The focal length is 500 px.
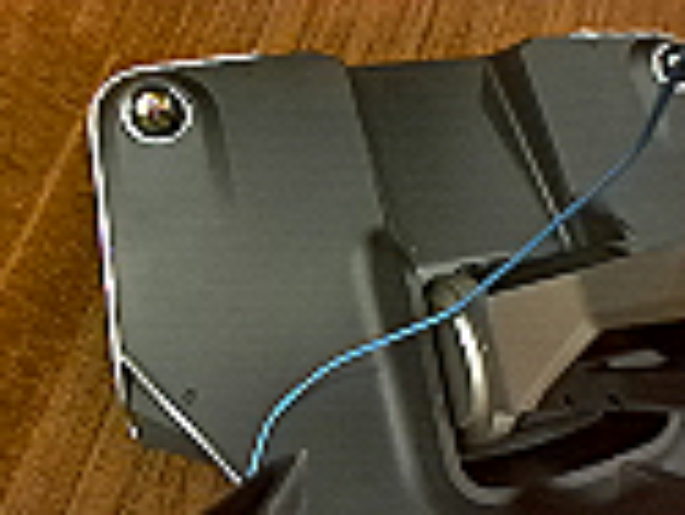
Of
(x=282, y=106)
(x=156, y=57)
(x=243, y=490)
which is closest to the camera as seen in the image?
(x=243, y=490)

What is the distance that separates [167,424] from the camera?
378mm

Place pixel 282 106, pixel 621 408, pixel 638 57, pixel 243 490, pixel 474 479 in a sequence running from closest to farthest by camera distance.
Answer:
pixel 243 490
pixel 621 408
pixel 474 479
pixel 282 106
pixel 638 57

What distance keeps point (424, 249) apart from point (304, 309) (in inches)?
5.21

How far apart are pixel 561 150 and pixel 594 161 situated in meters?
0.04

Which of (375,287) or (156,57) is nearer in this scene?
(375,287)

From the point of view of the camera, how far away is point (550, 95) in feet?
1.63

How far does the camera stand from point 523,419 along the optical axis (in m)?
0.37

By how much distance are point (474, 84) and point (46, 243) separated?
564mm

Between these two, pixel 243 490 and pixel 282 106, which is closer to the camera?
pixel 243 490

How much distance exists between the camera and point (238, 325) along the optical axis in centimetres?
39.2

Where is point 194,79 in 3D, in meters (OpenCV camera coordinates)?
(-0.128, -0.155, 0.440)

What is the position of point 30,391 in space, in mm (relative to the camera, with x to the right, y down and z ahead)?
(-383, 165, 635)

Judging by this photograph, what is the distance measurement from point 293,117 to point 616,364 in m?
0.32

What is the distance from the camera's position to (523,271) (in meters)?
0.36

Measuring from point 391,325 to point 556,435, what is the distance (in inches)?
6.66

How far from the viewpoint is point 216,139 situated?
43.0 cm

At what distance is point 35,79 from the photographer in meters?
0.68

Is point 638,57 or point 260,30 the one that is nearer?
point 638,57

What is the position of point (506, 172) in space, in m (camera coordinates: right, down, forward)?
(0.169, -0.087, 0.500)

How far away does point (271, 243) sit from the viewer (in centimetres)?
41.1

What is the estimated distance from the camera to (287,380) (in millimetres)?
380

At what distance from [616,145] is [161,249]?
1.465 feet
